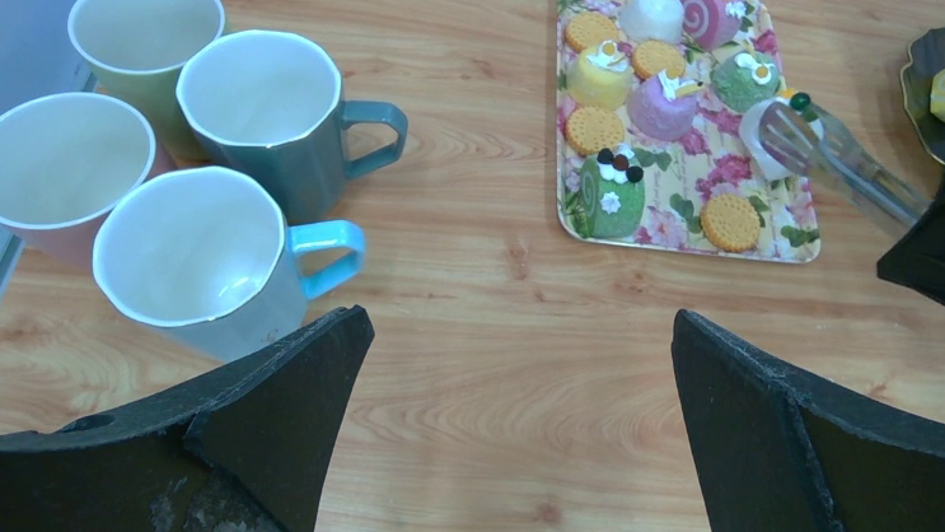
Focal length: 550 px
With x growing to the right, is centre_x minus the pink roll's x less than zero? yes
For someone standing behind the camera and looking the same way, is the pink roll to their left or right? right
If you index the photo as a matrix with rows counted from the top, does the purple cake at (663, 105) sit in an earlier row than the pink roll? no
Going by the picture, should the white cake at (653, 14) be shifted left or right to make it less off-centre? left
